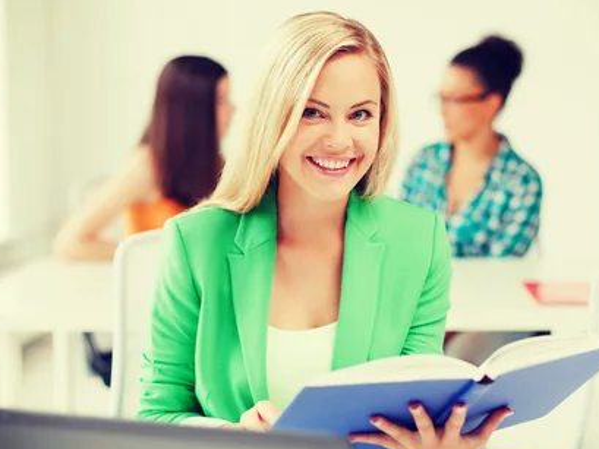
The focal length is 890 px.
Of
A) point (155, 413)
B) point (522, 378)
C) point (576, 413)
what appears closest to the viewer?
point (522, 378)

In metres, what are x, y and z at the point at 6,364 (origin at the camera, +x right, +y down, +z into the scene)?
(-0.67, 0.32, 2.06)

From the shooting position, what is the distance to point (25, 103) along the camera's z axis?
9.53 feet

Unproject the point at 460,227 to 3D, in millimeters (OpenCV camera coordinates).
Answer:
(496, 9, 2736)

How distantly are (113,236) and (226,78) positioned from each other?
627 millimetres

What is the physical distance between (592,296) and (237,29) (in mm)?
1800

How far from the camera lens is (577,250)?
2.93 m

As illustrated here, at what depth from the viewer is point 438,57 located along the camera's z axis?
2.94m

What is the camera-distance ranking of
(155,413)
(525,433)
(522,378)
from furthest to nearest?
1. (525,433)
2. (155,413)
3. (522,378)

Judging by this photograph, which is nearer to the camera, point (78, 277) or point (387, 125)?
point (387, 125)

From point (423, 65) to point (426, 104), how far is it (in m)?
0.13

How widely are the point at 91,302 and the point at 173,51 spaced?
115cm

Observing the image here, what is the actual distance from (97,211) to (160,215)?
0.20 m

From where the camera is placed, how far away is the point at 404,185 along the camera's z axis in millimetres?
2922

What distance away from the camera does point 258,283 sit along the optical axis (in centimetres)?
122

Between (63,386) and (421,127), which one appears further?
(421,127)

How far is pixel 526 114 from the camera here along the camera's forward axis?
9.63 feet

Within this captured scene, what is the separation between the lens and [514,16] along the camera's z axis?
9.51 feet

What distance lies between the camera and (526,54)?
291 cm

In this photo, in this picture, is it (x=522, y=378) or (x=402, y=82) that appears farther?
(x=402, y=82)

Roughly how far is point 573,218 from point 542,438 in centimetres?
72

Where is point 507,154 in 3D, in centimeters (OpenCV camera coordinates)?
(68, -23, 291)

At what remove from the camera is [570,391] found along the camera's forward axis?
100 cm
